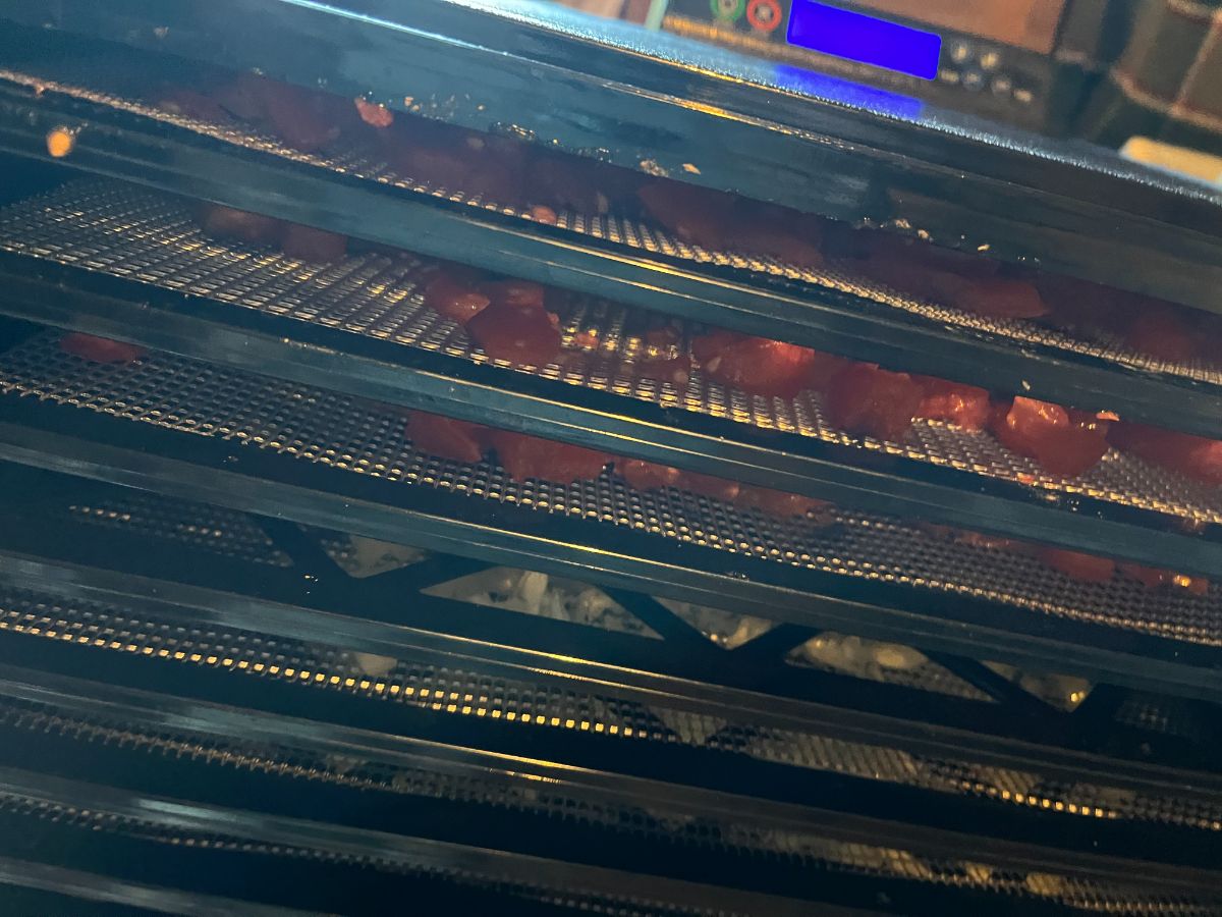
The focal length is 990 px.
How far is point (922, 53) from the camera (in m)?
0.429
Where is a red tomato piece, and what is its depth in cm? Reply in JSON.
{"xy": [1051, 434], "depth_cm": 29.7}
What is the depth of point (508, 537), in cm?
29.0
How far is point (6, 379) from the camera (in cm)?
28.5
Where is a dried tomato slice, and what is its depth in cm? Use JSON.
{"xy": [873, 401], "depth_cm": 29.0}
